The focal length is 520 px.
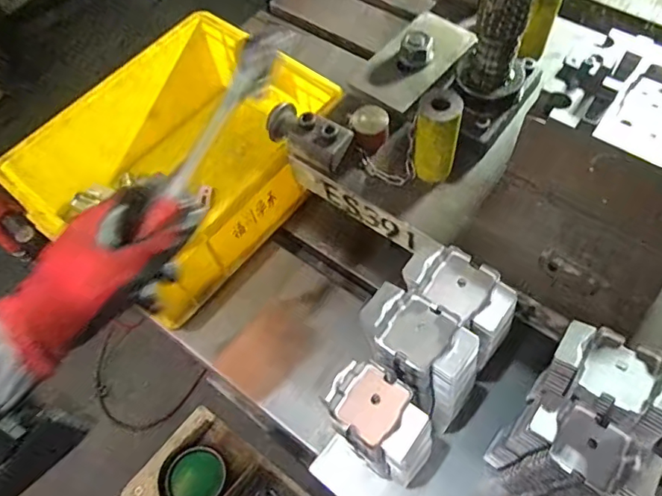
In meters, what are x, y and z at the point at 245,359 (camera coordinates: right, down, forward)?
(-0.099, 0.129, 0.602)

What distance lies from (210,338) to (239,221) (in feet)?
0.469

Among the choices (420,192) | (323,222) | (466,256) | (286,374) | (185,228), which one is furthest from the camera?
(323,222)

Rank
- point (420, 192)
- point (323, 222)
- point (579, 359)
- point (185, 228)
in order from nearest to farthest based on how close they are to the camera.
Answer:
point (185, 228)
point (579, 359)
point (420, 192)
point (323, 222)

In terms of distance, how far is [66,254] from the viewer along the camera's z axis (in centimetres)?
34.0

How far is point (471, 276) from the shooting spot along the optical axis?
0.437m

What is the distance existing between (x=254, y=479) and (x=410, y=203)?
0.400m

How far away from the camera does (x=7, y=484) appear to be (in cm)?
34.0

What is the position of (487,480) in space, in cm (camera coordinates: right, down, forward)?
(15.8, 23.4, 51.9)

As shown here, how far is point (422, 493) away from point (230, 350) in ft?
0.858

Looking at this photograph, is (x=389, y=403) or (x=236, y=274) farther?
(x=236, y=274)

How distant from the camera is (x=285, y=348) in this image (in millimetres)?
615

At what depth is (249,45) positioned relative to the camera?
0.368m

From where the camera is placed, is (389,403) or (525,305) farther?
(525,305)

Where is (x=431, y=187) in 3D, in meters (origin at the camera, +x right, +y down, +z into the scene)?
(0.106, -0.063, 0.540)

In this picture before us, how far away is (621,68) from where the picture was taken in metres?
0.457

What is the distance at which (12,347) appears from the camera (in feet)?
1.047

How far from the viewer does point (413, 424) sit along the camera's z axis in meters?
0.382

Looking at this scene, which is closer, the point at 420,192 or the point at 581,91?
the point at 581,91

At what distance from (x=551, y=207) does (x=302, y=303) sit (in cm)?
30.2

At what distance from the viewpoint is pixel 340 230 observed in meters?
0.674

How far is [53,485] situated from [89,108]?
3.775ft

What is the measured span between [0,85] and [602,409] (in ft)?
8.885
